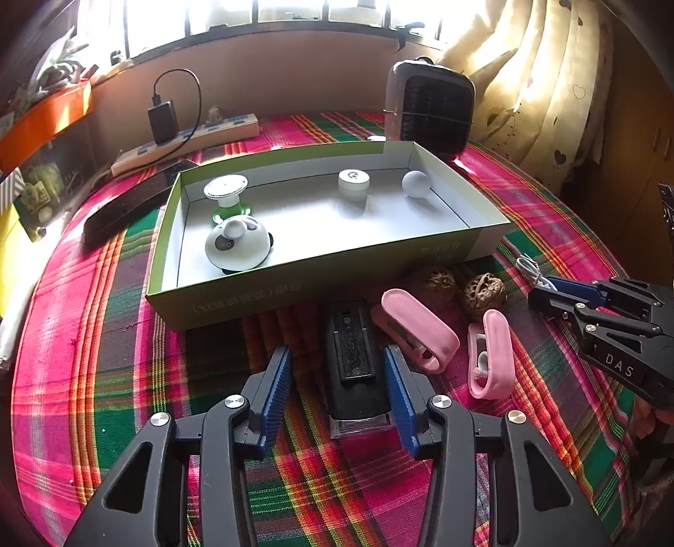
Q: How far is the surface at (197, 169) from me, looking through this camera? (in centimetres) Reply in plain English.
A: It's about 18.9 centimeters away.
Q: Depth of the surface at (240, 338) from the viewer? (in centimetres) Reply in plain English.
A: That's 13.2 centimeters.
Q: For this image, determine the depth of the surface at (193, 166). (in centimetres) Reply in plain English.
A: I'd say 24.8 centimeters.
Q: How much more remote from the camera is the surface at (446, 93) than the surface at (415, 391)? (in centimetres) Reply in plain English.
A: Just about 14.3 centimeters.
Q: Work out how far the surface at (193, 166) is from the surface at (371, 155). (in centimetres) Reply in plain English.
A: It's about 20.5 centimeters.
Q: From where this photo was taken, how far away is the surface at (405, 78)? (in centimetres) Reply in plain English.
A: 21.8 centimeters from the camera.
